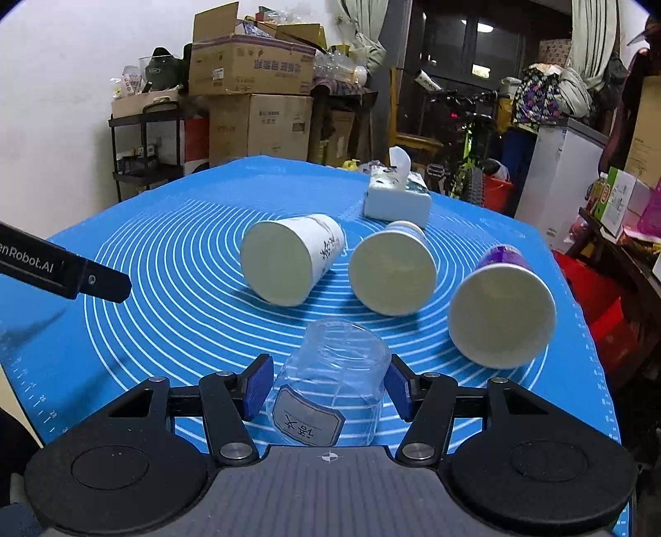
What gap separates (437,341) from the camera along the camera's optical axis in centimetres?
23.0

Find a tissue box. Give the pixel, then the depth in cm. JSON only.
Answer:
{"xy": [397, 198], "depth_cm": 39.7}

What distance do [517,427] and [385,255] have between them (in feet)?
0.590

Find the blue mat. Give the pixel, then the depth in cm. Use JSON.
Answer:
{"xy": [174, 331], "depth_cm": 20.6}

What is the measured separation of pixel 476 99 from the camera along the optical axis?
46.53 inches

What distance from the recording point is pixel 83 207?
1.008m

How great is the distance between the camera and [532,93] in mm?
1377

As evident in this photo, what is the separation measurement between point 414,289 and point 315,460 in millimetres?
191

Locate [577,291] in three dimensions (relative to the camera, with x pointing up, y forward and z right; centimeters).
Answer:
(-0.4, 79.3, 82.7)

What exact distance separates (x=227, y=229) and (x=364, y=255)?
0.195 meters

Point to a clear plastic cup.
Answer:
(331, 388)

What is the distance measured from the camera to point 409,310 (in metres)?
0.239

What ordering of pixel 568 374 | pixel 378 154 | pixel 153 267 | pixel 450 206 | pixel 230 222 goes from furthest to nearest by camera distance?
pixel 378 154 → pixel 450 206 → pixel 230 222 → pixel 153 267 → pixel 568 374

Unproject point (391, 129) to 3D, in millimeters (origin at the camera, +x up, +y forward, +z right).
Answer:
(1072, 1839, 406)

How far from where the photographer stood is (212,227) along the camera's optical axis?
0.351 metres

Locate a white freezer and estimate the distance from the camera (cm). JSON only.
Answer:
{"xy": [558, 174], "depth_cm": 105.0}

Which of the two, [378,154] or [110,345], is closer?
[110,345]

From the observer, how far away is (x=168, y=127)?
1.025 meters

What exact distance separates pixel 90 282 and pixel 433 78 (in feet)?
10.704

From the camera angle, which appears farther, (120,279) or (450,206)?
(450,206)

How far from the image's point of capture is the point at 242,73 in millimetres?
834
